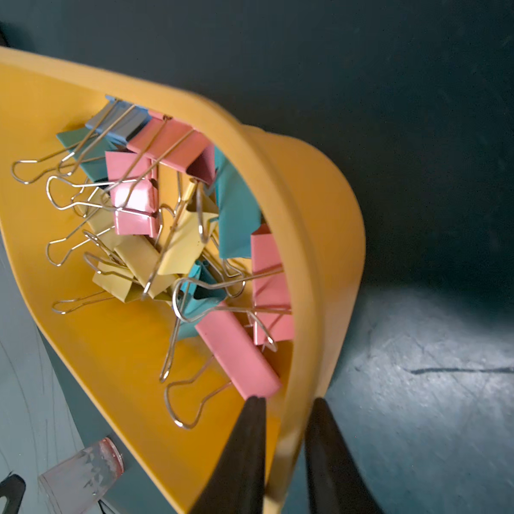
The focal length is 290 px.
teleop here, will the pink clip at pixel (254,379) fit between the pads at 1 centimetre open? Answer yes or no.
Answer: No.
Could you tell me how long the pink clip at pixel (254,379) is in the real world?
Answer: I make the pink clip at pixel (254,379) about 5 centimetres.
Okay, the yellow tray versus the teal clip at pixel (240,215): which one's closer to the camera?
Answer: The teal clip is the nearer one.
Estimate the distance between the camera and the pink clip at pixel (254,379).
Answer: The camera is 14 centimetres from the pink clip at pixel (254,379).
